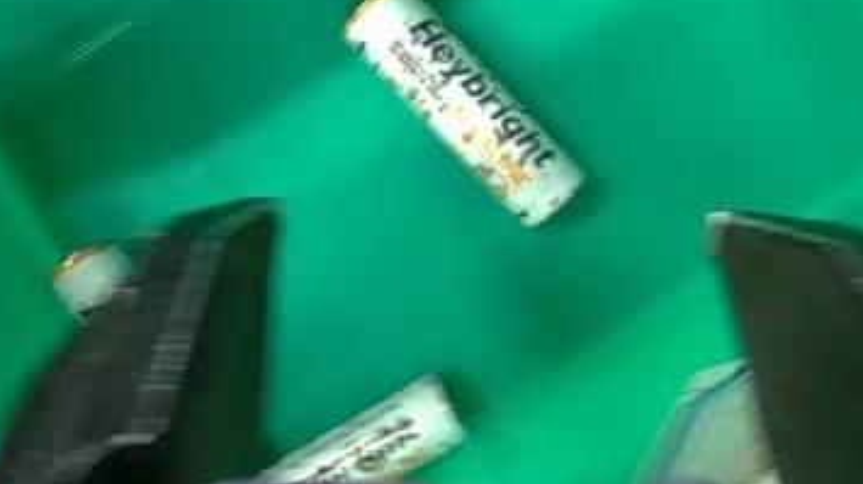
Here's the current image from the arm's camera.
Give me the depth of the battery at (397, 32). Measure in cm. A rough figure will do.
17 centimeters

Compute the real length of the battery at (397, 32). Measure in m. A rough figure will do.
0.05 meters

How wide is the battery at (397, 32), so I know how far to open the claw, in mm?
15 millimeters

